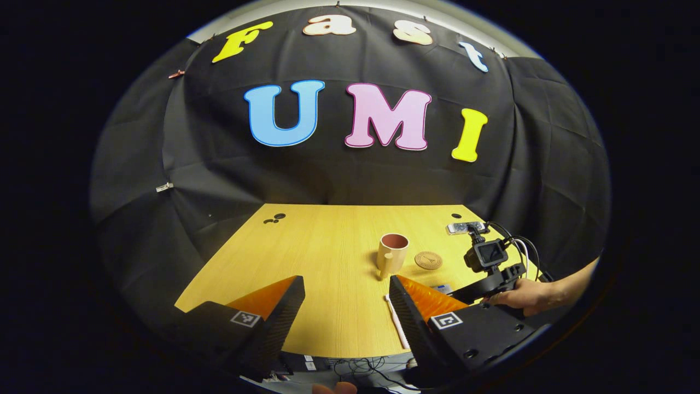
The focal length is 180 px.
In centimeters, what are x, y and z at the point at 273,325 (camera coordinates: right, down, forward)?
(-4.3, 7.9, 6.8)

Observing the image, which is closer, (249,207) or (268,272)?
(268,272)

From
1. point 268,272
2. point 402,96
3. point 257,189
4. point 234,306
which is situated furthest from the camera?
point 257,189

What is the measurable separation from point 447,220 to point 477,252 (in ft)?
1.69

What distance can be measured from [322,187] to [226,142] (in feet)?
1.68

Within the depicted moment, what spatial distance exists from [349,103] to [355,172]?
12.95 inches

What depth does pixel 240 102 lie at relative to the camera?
518 mm

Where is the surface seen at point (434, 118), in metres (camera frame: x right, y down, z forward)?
(0.369, -0.412, 0.618)

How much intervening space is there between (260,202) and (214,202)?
9.53 inches

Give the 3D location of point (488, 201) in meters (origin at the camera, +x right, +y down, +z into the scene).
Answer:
(0.837, -0.003, 0.819)

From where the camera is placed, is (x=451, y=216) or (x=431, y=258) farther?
(x=451, y=216)

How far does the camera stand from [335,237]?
23.50 inches

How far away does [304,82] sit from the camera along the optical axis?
0.52 m

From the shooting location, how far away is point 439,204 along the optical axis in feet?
2.83

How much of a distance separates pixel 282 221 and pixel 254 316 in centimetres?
65.2

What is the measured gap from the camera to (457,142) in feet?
2.18

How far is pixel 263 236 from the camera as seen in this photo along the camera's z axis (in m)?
0.57

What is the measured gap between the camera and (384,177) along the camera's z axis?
757 mm

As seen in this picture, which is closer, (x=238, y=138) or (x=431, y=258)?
(x=431, y=258)

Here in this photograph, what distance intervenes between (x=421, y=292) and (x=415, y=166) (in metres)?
0.72

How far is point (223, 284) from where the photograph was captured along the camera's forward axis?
1.098 feet

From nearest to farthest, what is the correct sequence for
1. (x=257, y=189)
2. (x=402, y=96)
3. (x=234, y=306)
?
1. (x=234, y=306)
2. (x=402, y=96)
3. (x=257, y=189)

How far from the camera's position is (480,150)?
0.68m
